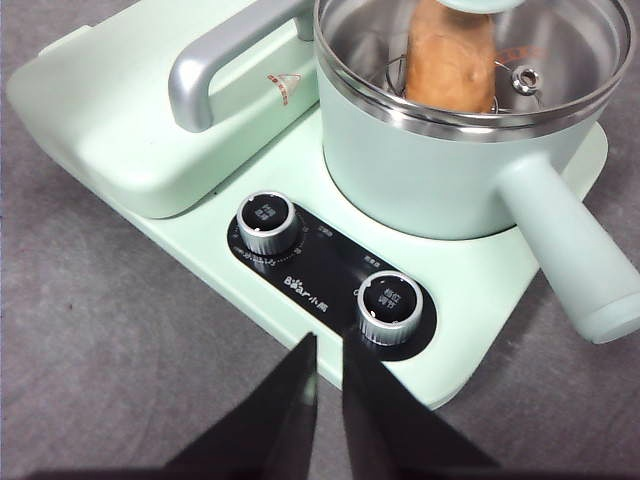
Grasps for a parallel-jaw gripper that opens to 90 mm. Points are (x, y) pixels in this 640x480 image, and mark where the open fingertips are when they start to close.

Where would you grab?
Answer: [[256, 177], [282, 287]]

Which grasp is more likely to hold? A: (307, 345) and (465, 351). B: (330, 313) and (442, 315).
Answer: B

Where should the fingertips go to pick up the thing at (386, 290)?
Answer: [[336, 300], [439, 324]]

